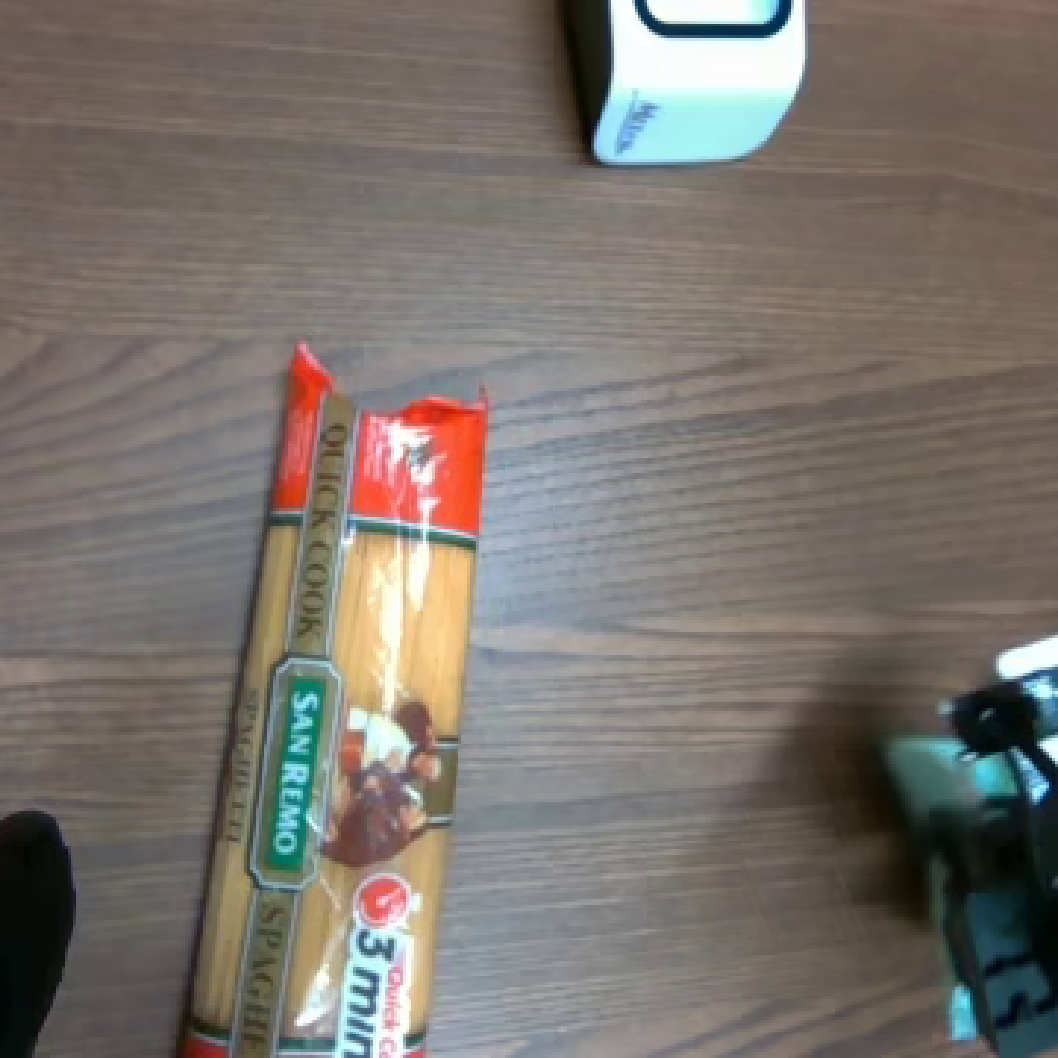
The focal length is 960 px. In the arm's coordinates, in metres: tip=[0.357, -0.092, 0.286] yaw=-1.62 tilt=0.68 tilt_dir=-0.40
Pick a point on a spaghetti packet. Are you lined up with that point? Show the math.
Spaghetti packet: at (348, 794)
Going straight down, the gripper lands at: (356, 749)
Gap right in the image ≈ -0.002 m
Gap up in the image ≈ -0.015 m
Image right, in the arm's axes = (cos(yaw), sin(yaw)) = (cos(-1.62), sin(-1.62)) = (-0.049, -0.999)
Image up, in the arm's axes = (-sin(yaw), cos(yaw)) = (0.999, -0.049)
Move = gap right × image right + gap up × image up = -0.002 × (-0.049, -0.999) + (-0.015) × (0.999, -0.049) = (-0.015, 0.003) m
New position = tip + move = (0.357, -0.092) + (-0.015, 0.003) = (0.342, -0.089) m
Length of the move = √((-0.015)² + 0.003²) = 0.015 m
Lined up (within 0.02 m)? 0.015 < 0.02, so yes
